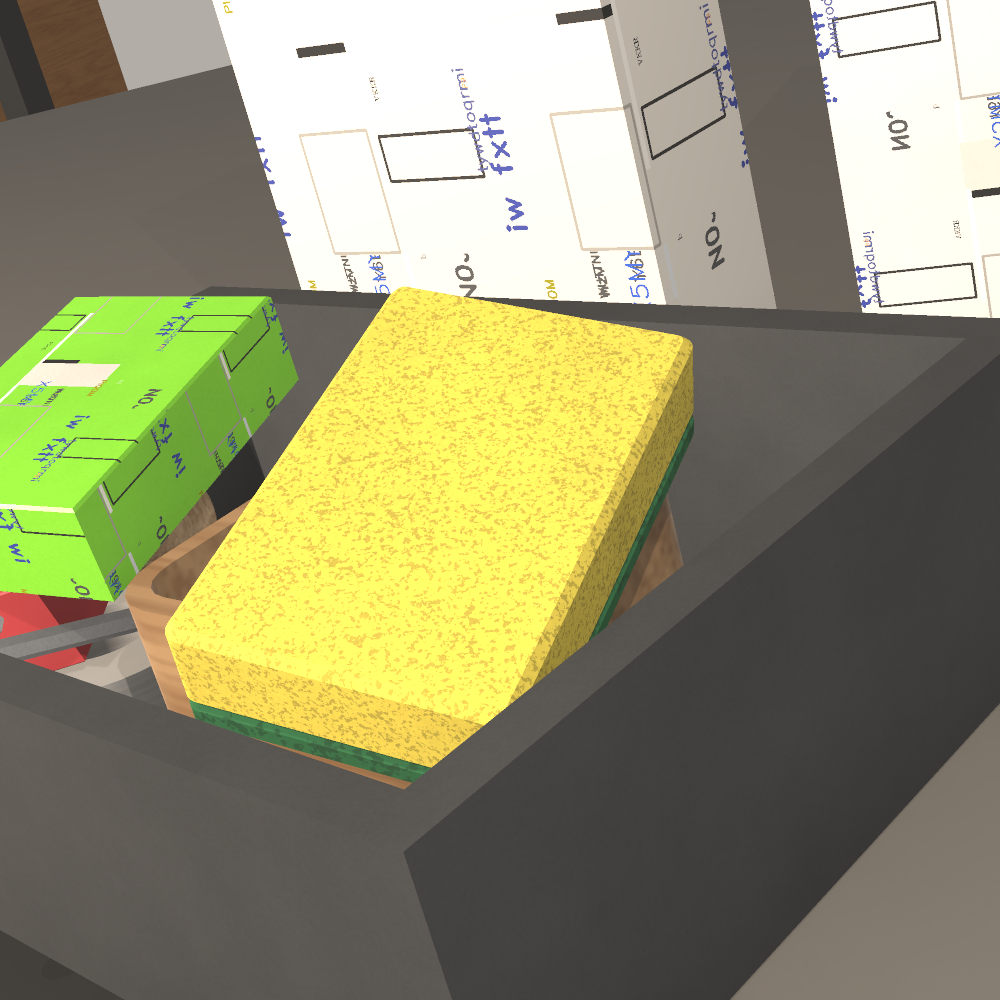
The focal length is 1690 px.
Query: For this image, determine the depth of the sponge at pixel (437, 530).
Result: Looking through the camera, the sponge at pixel (437, 530) is about 0.333 m away.
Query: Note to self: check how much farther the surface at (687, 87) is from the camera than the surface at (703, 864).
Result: The difference in camera distance, the surface at (687, 87) minus the surface at (703, 864), is 0.221 m.
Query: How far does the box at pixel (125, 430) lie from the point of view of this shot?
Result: The distance from the camera to the box at pixel (125, 430) comes out to 0.423 m.
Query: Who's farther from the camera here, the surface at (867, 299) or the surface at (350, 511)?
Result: Between the surface at (350, 511) and the surface at (867, 299), the one that lies farther from the camera is the surface at (867, 299).
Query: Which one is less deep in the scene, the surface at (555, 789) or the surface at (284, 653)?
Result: Of the surface at (555, 789) and the surface at (284, 653), the shallower in depth is the surface at (555, 789).
